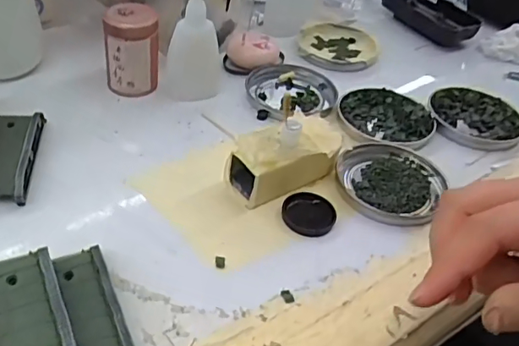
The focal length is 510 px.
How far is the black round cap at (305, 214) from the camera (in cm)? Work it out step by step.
Edges: (281, 214), (336, 214)
Real size ≈ 3.8 cm
Apparent size = 336 - 281 = 55 px
Distance = focal length · real size / apparent size = 510 · 3.8 / 55 = 35.2 cm
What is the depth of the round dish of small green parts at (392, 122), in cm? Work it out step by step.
Edges: (337, 109), (436, 126)
Real size ≈ 8.4 cm
Apparent size = √((436 - 337)² + (126 - 109)²) = 100 px
Distance = focal length · real size / apparent size = 510 · 8.4 / 100 = 42.8 cm
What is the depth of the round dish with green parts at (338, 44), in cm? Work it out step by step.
Edges: (298, 41), (378, 53)
Real size ≈ 8.3 cm
Apparent size = √((378 - 298)² + (53 - 41)²) = 81 px
Distance = focal length · real size / apparent size = 510 · 8.3 / 81 = 52.3 cm
